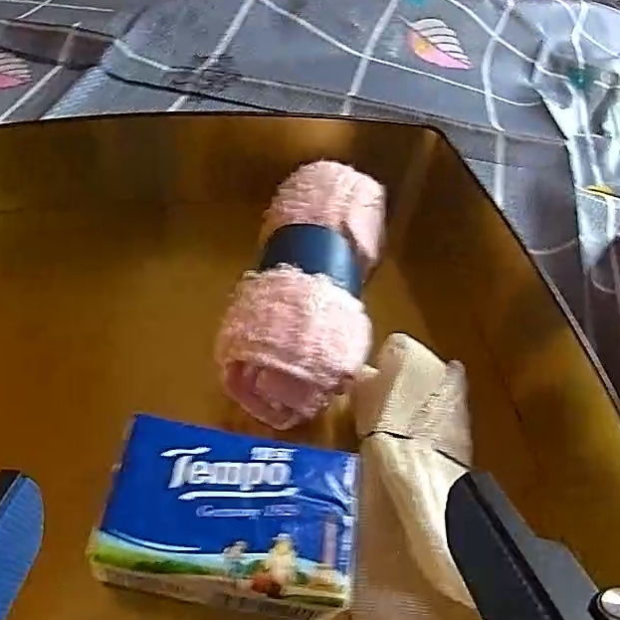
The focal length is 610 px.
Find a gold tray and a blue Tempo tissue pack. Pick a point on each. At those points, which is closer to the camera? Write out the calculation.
Gold tray: at (20, 288), depth ≈ 26.6 cm
Blue Tempo tissue pack: at (214, 516), depth ≈ 16.8 cm
Comparison: 16.8 < 26.6
Closer: blue Tempo tissue pack
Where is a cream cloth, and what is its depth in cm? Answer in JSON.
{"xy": [413, 427], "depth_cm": 20.3}
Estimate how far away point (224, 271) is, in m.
0.282
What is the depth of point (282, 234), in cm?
25.3
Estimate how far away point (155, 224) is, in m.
0.298
